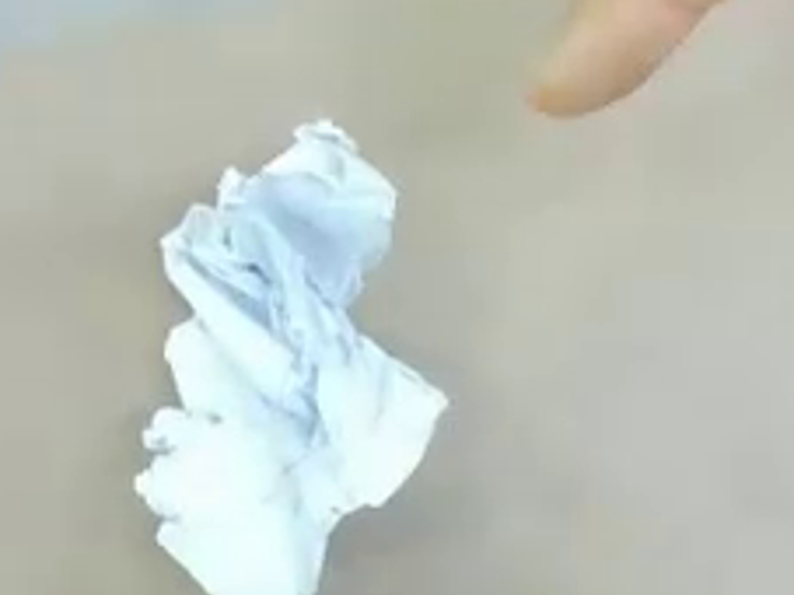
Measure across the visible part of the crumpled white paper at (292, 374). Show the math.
Actual span ≈ 5.0 cm
Edges: (166, 360), (444, 392)
Span in the image = √((444 − 166)² + (392 − 360)²) = 280 px
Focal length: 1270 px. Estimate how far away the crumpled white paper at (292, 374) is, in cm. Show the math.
Distance = focal length × actual span / span in the image = 1270 × 5.0 / 280 = 22.7 cm
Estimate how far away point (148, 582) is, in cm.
23.8
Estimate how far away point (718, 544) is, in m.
0.231
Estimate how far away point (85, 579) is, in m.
0.239
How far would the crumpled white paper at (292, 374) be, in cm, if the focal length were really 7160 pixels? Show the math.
Distance = focal length × actual span / span in the image = 7160 × 5.0 / 280 = 127.9 cm
